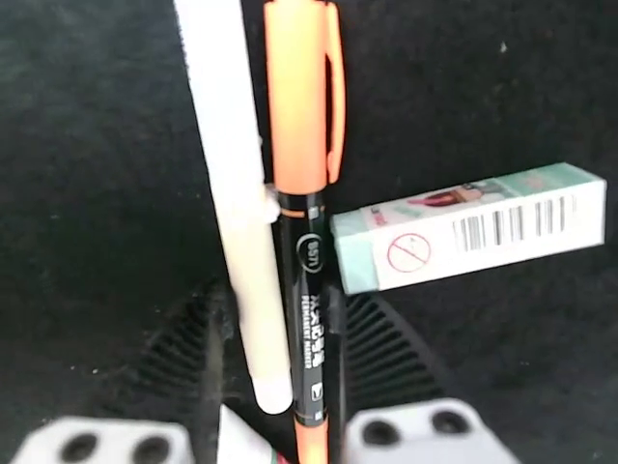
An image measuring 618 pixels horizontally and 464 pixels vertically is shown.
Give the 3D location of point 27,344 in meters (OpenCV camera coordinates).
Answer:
(-0.093, 0.036, 0.140)

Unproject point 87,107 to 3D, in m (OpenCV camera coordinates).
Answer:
(-0.056, -0.031, 0.107)

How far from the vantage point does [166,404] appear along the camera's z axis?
3.49 inches

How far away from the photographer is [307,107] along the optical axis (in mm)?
100

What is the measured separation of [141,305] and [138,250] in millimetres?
20

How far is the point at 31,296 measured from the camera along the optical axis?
0.426 feet

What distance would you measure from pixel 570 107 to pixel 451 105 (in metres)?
0.031

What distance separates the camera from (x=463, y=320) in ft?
0.469

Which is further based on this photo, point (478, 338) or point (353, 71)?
point (478, 338)

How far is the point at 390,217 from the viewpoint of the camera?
114mm

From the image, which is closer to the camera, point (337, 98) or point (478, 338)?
point (337, 98)

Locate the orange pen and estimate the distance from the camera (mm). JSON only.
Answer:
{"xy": [301, 145], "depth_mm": 103}

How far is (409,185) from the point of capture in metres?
0.119

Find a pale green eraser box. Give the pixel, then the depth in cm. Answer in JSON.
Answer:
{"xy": [468, 237], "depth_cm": 11.0}

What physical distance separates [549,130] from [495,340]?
0.072 meters

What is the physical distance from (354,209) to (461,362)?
71 millimetres

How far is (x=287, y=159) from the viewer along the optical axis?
0.105m

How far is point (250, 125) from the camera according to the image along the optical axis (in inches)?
4.10

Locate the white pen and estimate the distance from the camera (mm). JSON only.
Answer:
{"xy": [233, 193], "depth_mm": 109}
